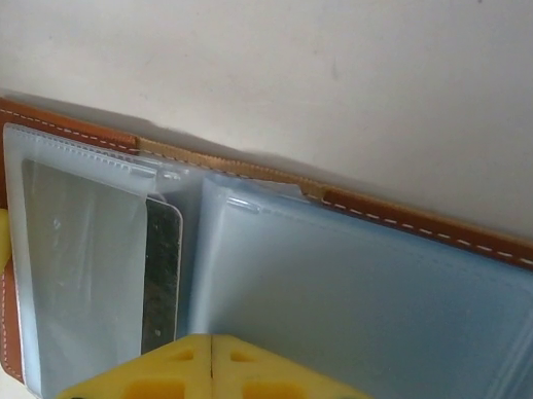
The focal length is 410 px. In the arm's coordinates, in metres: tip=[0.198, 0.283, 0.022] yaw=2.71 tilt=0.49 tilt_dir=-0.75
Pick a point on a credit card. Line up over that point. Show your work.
Credit card: pixel (161, 273)
Spot straight below the gripper: (233, 329)
Gap right in the image ≈ -0.015 m
Gap up in the image ≈ 0.016 m
Image right, in the arm's axes = (cos(yaw), sin(yaw)) = (cos(2.71), sin(2.71)) = (-0.908, 0.418)
Image up, in the arm's axes = (-sin(yaw), cos(yaw)) = (-0.418, -0.908)
Move = gap right × image right + gap up × image up = -0.015 × (-0.908, 0.418) + 0.016 × (-0.418, -0.908) = (0.007, -0.021) m
Goal = tip + move = (0.198, 0.283) + (0.007, -0.021) = (0.205, 0.262) m
Length of the move = √(0.007² + (-0.021)²) = 0.022 m
Lined up already (within 0.02 m)? 0.022 ≥ 0.02, so no
